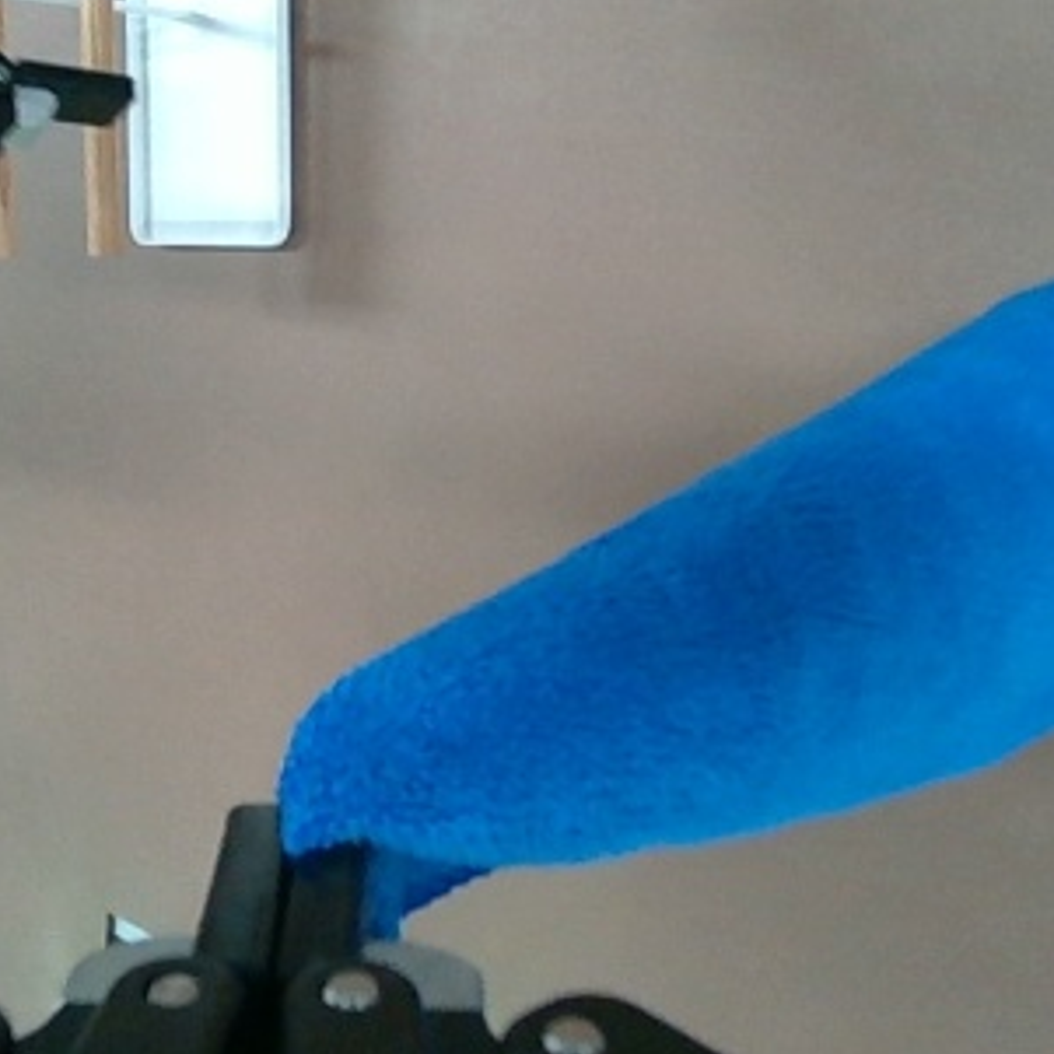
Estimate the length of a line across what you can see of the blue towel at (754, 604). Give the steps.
Real span ≈ 4.9 cm
Edges: (690, 489), (867, 803)
Span in pixels = √((867 - 690)² + (803 - 489)²) = 360 px
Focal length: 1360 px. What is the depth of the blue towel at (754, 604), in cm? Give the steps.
Distance = focal length × real span / span in pixels = 1360 × 4.9 / 360 = 18.5 cm
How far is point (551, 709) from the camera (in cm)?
16.0
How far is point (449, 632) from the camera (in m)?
0.170
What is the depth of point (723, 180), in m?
0.548
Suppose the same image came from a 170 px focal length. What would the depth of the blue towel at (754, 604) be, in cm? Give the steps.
Distance = focal length × real span / span in pixels = 170 × 4.9 / 360 = 2.3 cm
